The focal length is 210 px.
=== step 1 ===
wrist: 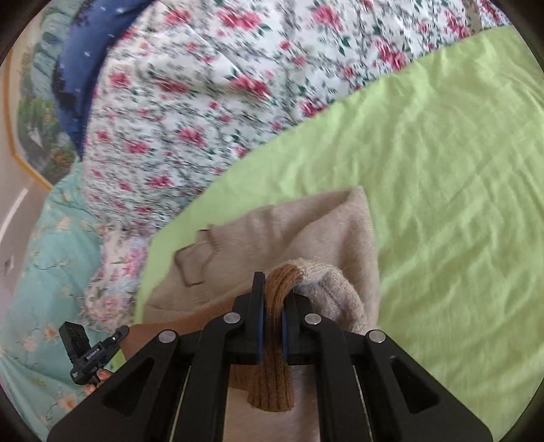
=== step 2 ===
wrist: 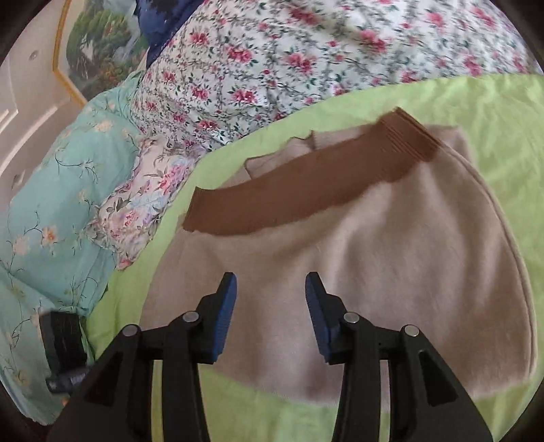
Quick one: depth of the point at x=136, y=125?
58.2 cm.
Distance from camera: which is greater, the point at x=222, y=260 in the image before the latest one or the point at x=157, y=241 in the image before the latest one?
The point at x=157, y=241 in the image before the latest one.
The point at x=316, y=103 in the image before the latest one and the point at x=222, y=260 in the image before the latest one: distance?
25.7 cm.
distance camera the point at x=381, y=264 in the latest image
13.8 cm.
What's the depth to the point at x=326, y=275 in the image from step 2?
15.4 cm.
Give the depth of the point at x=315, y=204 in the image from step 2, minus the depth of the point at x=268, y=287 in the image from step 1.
11.9 cm.
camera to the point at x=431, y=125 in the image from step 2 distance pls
17.2 cm.
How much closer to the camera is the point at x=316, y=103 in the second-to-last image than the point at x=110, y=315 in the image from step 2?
14.2 cm.
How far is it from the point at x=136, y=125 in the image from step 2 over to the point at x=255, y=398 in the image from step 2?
82.5 cm.
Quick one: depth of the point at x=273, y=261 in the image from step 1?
20.5 cm.
